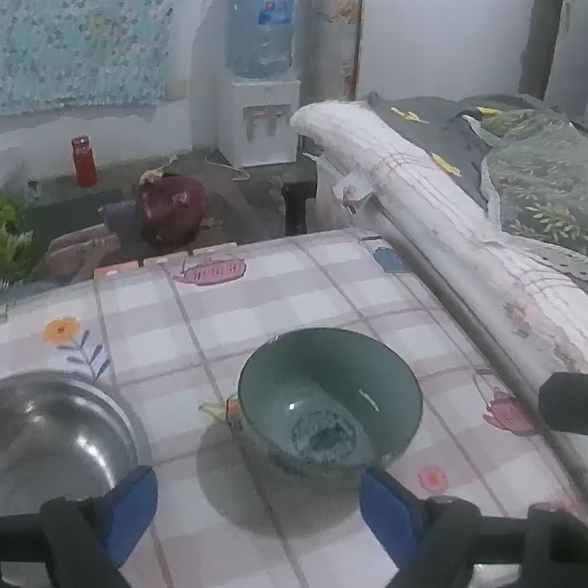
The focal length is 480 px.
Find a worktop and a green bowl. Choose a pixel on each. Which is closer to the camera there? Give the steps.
Worktop: at (254, 294), depth ≈ 44.0 cm
Green bowl: at (329, 405), depth ≈ 33.3 cm
Comparison: 33.3 < 44.0
Closer to the camera: green bowl
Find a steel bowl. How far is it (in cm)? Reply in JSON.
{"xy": [26, 440], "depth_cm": 30.2}
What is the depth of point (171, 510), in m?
0.29
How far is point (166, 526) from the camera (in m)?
0.28
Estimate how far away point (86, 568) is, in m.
0.07
